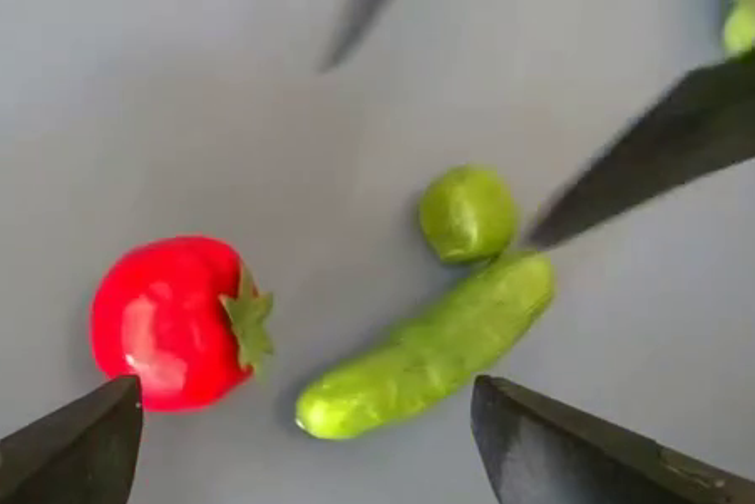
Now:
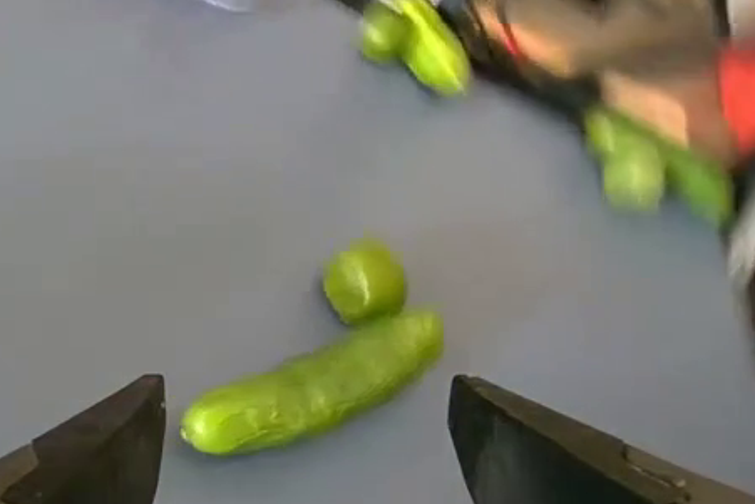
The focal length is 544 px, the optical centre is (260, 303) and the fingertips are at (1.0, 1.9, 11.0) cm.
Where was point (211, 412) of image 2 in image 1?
[331, 405]
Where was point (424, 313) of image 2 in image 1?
[536, 259]
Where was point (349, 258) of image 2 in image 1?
[453, 194]
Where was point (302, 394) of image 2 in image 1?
[422, 377]
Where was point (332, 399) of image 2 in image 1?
[448, 376]
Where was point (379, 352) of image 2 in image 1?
[493, 315]
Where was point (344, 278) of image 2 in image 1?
[446, 217]
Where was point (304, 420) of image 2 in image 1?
[422, 402]
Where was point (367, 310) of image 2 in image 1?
[473, 254]
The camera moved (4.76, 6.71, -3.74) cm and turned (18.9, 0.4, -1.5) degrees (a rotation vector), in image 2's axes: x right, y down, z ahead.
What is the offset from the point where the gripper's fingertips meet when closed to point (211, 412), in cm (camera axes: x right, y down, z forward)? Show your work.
Same point in image 1: (331, 405)
Lens distortion: small
Corrected for the turn = (331, 405) rotated by (-18.9, -0.4, 1.5) degrees = (330, 613)
Shift in y = 613 - 412 = 201 px
Pixels from centre = 613 - 303 = 310 px
Depth = (focal length × move down - pixels from centre × move ahead) / shift = (544 × 6.71 - 310 × (-3.74)) / 201 = (3650.24 - (-1159.4)) / 201 = 4809.64 / 201 = 23.9 cm
Right of the camera = (x - centre x) × depth / focal length = (211 - 260) × 23.9 / 544 = -2.2 cm
Down from the camera = (y - centre y) × depth / focal length = (412 - 303) × 23.9 / 544 = 4.8 cm
From the fingertips = (right, down, depth) - fingertips = (-2.2, 4.8, 23.9) - (1.0, 1.9, 11.0) = (-3.2, 2.9, 12.9) cm
Between the fingers? no
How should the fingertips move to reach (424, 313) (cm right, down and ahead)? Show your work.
Same point in image 1: (536, 259)
Lens distortion: small
Corrected for the turn = (536, 259) rotated by (-18.9, -0.4, 1.5) degrees = (538, 449)
Shift in y = 449 - 313 = 136 px
Pixels from centre = 449 - 303 = 146 px
Depth = (focal length × move down - pixels from centre × move ahead) / shift = (544 × 6.71 - 146 × (-3.74)) / 136 = (3650.24 - (-546.04)) / 136 = 4196.28 / 136 = 30.9 cm
Right of the camera = (x - centre x) × depth / focal length = (424 - 260) × 30.9 / 544 = 9.3 cm
Down from the camera = (y - centre y) × depth / focal length = (313 - 303) × 30.9 / 544 = 0.6 cm
From the fingertips = (right, down, depth) - fingertips = (9.3, 0.6, 30.9) - (1.0, 1.9, 11.0) = (8.3, -1.3, 19.9) cm
Between the fingers? no
